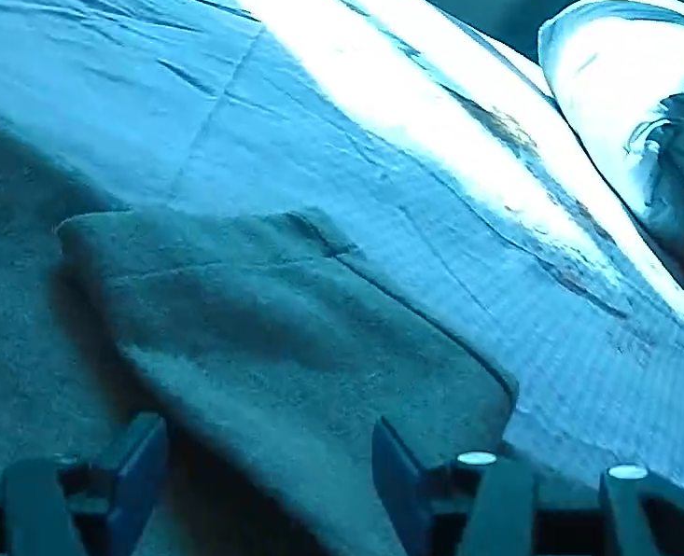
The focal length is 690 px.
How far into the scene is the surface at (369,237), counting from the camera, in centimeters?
That's 36.7 cm.
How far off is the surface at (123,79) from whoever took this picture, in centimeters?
Estimated at 37.0 cm.
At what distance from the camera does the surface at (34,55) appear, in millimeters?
About 337 mm from the camera.
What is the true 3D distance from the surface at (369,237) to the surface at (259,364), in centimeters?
roughly 17.5 cm
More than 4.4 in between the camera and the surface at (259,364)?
Yes
